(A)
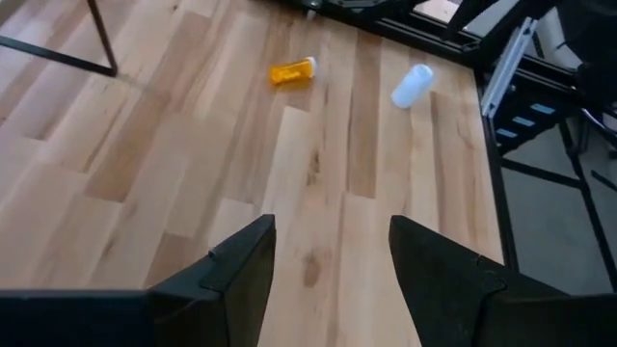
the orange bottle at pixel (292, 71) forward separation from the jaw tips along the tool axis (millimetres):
349
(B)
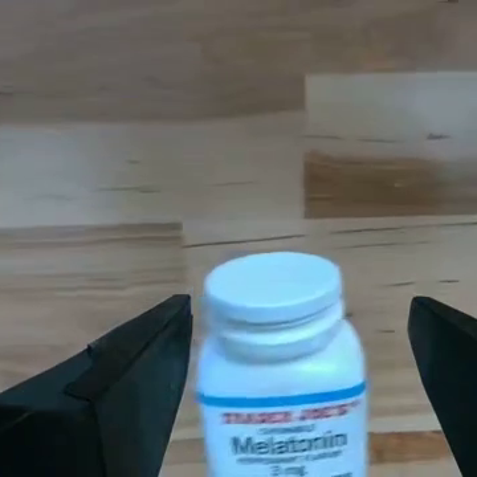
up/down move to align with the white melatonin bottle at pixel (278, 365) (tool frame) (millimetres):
17 down
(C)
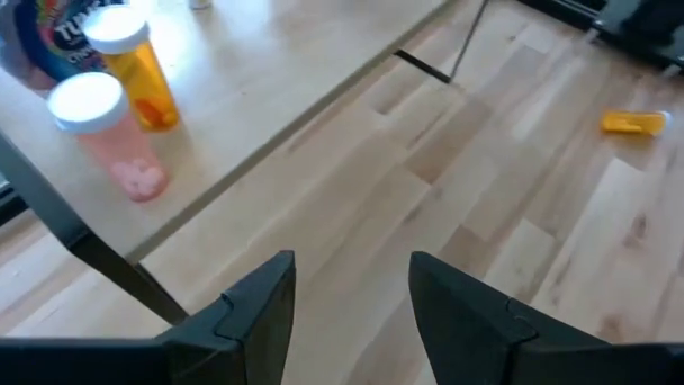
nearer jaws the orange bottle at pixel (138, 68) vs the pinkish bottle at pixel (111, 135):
pinkish bottle
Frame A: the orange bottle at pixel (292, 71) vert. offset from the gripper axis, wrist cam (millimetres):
44 up
